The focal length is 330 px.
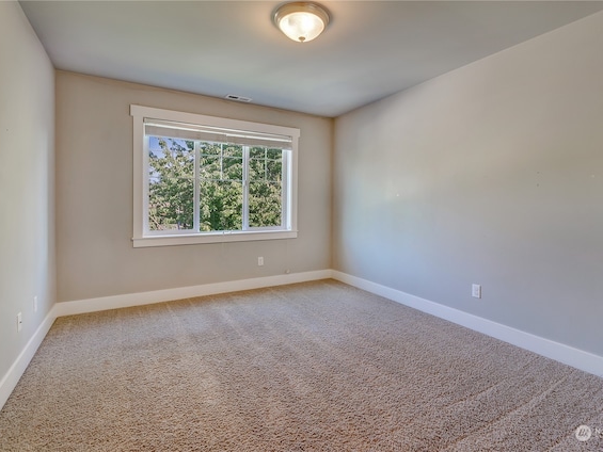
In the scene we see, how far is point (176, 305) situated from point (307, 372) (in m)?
2.04

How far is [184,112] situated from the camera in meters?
3.83

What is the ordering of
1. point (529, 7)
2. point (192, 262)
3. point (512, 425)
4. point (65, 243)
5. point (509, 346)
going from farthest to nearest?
point (192, 262) → point (65, 243) → point (509, 346) → point (529, 7) → point (512, 425)

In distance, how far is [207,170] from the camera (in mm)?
4091

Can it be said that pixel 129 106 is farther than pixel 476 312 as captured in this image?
Yes

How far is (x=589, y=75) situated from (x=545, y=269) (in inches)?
55.6

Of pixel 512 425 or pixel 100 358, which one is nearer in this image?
pixel 512 425

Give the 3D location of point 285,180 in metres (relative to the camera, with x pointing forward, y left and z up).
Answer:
(4.66, 0.22, 0.65)

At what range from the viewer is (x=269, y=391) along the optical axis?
2.01 m

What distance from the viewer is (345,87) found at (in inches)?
142

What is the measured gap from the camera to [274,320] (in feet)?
10.6

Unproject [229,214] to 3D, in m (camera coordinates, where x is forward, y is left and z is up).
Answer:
(4.27, 0.92, 0.14)

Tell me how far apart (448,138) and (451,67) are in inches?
25.2

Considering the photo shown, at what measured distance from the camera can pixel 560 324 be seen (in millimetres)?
2380

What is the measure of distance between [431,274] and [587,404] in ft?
5.45

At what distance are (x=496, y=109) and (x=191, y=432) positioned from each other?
10.5ft

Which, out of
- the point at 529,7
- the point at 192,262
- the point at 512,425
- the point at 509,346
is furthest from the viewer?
the point at 192,262

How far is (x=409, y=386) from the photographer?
2.05 m

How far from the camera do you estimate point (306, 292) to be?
420cm

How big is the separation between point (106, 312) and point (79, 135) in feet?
5.98

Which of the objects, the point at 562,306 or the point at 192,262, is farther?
the point at 192,262

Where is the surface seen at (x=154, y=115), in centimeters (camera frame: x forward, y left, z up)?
(367, 163, 122)

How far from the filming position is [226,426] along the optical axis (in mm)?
1696
